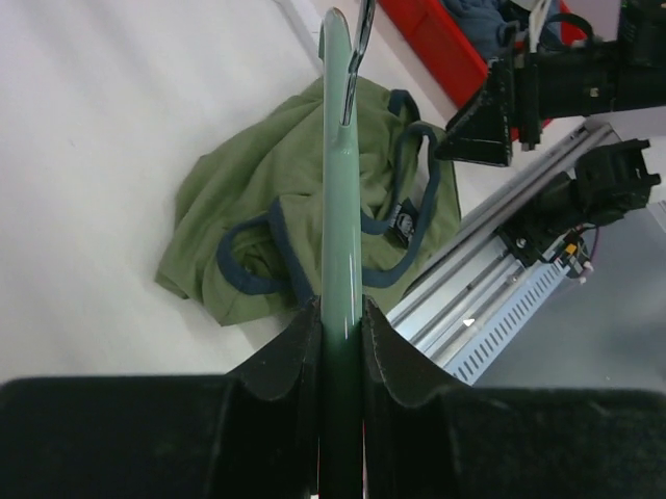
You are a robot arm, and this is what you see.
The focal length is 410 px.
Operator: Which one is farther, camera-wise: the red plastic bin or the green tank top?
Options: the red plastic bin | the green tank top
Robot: the red plastic bin
